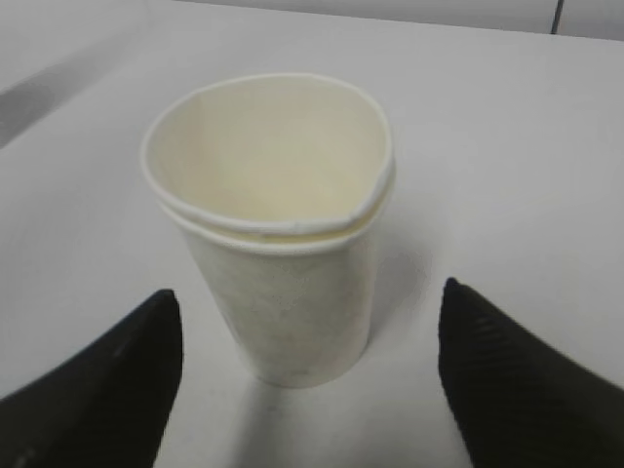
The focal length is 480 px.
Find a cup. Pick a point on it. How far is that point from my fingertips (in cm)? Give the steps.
Where the fingertips would meet: pixel (309, 316), depth ≈ 12.1 cm
Cup: pixel (269, 168), depth ≈ 17.3 cm
Forward = object depth − fingertip depth = 17.3 − 12.1 = 5.2 cm
Right of the fingertips ≈ -1.5 cm
Down from the fingertips ≈ -4.3 cm
Straight-line distance = √(forward² + right² + down²) = √(5.2² + (-1.5)² + (-4.3)²) = 6.9 cm
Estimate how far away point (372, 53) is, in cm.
36.7
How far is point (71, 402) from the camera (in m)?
0.072
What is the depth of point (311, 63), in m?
0.362
